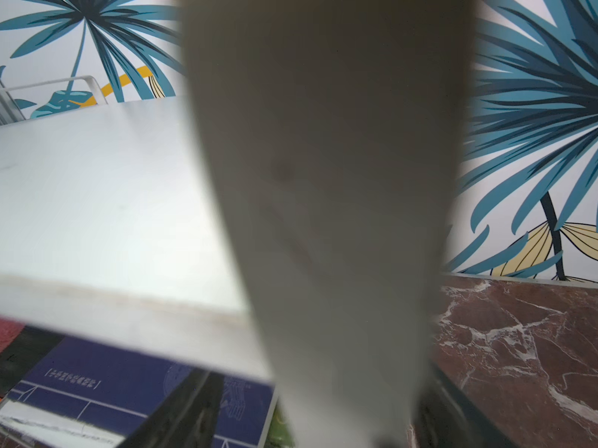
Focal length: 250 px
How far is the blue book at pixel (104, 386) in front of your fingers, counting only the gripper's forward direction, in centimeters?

~4.1 centimeters

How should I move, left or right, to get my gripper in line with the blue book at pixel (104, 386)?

left

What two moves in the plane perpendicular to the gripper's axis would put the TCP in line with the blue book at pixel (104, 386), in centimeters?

14.2 centimeters to the left and 8.1 centimeters down

